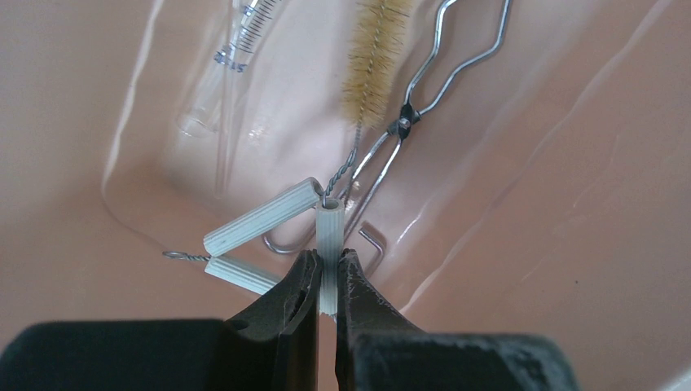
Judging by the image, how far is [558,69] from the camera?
178mm

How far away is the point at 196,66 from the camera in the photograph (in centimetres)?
19.0

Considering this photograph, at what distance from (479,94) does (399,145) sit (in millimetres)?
49

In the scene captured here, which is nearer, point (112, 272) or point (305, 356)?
point (305, 356)

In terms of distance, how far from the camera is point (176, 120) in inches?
8.07

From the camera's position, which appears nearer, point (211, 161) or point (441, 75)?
point (441, 75)

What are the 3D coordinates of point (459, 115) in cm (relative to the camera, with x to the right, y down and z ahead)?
(5.8, -4.5, 18.8)

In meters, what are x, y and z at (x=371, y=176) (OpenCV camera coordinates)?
(0.013, -0.013, 0.208)

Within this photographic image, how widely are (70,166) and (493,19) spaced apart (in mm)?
214

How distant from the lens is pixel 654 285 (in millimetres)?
88

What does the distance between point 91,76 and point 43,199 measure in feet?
0.199

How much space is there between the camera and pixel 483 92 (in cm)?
18.2

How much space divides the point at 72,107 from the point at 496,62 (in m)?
0.196

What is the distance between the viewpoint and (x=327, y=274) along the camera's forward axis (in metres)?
0.110

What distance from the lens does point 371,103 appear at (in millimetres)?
189

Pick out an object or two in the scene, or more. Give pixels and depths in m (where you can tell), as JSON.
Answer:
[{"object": "clear syringe", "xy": [231, 49]}, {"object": "bristle brush", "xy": [374, 57], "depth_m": 0.179}, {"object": "wire triangle", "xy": [261, 224]}]

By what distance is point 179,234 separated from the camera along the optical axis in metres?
0.212

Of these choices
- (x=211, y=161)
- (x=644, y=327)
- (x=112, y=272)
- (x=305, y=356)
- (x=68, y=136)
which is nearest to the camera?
(x=305, y=356)
